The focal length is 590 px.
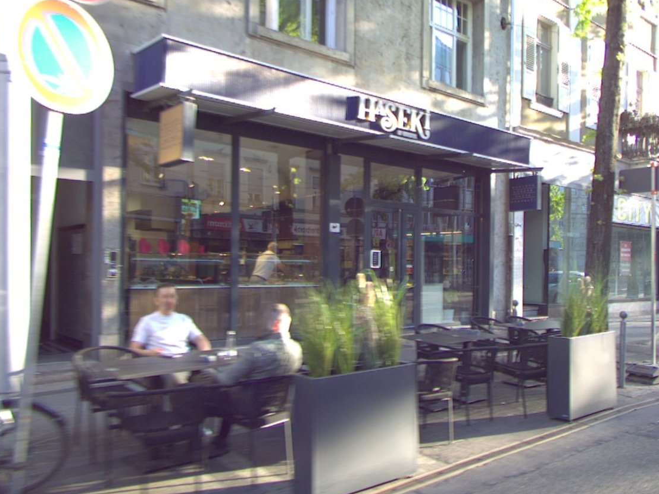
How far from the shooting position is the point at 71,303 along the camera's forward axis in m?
9.23

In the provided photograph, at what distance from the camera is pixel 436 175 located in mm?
14342

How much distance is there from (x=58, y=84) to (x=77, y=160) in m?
4.92

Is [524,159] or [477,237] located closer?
[524,159]

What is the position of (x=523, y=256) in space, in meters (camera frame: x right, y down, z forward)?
(4.61, 0.23, 14.01)

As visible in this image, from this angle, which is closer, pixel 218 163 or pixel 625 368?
pixel 625 368

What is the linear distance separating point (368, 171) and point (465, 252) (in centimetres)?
292

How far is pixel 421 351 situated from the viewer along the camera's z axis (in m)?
7.21

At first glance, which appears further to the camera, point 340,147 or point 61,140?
point 340,147

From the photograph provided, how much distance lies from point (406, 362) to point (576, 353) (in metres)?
3.16

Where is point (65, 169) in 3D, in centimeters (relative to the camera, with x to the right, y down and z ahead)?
(-344, -97, 774)

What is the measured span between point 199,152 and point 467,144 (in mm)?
5003

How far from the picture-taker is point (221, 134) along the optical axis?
32.6ft

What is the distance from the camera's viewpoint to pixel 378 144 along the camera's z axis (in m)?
11.5

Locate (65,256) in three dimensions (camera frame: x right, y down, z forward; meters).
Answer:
(-4.26, 0.16, 9.53)

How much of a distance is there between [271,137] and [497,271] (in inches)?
257

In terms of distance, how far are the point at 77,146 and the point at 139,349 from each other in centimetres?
387

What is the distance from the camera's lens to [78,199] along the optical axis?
9151 mm

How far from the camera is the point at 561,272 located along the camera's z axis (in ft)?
54.7

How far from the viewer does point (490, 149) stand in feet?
38.6

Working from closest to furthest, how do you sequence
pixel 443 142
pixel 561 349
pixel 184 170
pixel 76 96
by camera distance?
pixel 76 96 < pixel 561 349 < pixel 443 142 < pixel 184 170

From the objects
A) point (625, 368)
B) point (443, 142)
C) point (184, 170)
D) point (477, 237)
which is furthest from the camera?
point (477, 237)

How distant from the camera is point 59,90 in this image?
3.29m
